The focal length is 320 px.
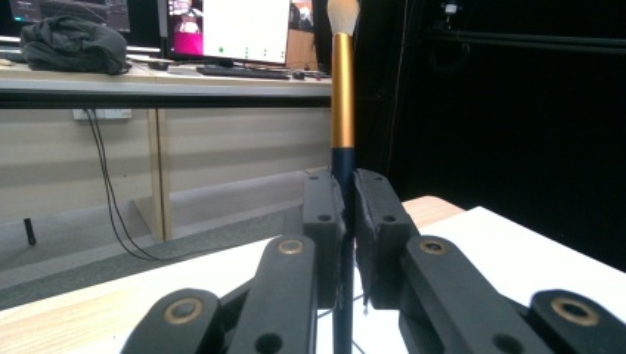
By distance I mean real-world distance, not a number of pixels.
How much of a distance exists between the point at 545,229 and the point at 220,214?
1.46 metres

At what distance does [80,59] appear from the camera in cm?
104.1

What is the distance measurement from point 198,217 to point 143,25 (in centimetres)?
94.5

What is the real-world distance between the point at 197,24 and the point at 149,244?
3.448 ft

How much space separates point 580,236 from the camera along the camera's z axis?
1.02 m

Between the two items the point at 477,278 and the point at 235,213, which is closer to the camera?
the point at 477,278

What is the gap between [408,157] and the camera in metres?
1.59

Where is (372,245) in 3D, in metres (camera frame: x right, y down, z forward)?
(0.015, 0.017, 0.079)

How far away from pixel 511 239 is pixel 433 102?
105.0 cm

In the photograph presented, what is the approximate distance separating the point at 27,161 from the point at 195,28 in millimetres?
883

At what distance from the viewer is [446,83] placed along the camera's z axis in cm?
137.0

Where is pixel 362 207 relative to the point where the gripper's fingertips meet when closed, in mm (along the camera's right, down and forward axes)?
(4, 1, -26)

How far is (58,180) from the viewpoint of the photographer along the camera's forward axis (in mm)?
1124

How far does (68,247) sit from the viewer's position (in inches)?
54.07

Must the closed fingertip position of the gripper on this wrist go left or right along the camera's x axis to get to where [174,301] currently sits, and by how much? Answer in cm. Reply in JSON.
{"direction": "left", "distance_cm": 3.5}

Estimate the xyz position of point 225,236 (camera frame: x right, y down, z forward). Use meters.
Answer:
(-0.442, 0.300, 1.607)

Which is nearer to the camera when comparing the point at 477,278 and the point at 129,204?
the point at 477,278

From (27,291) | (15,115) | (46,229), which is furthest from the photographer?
(46,229)

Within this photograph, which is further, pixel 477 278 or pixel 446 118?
pixel 446 118

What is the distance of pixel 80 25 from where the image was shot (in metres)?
1.05

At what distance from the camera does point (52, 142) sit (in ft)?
3.51

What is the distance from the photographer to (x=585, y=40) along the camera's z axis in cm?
95.2

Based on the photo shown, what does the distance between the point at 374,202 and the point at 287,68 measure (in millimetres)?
2004

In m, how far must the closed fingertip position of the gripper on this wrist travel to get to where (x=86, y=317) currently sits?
0.33

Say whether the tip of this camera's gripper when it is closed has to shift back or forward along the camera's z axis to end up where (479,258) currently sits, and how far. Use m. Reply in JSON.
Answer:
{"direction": "forward", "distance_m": 0.334}

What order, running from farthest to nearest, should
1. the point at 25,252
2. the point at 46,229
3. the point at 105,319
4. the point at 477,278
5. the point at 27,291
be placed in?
the point at 46,229 → the point at 25,252 → the point at 27,291 → the point at 105,319 → the point at 477,278

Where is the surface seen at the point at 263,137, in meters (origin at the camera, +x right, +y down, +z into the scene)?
(-0.253, -0.199, 1.632)
